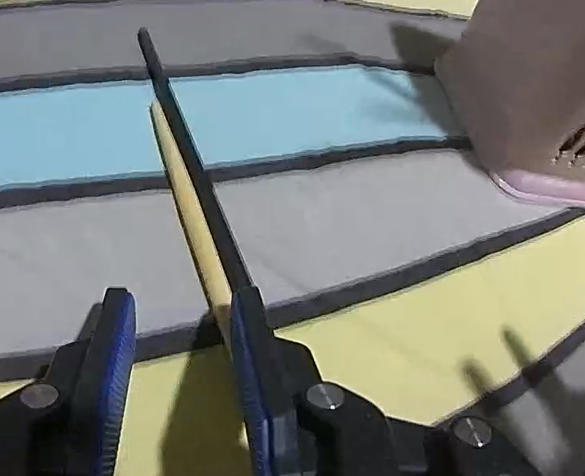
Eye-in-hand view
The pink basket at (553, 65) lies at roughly 7 inches from the camera.
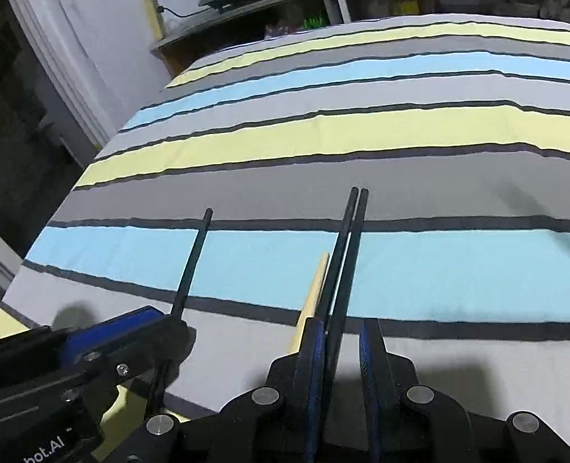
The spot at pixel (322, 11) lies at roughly 37 inches from the camera.
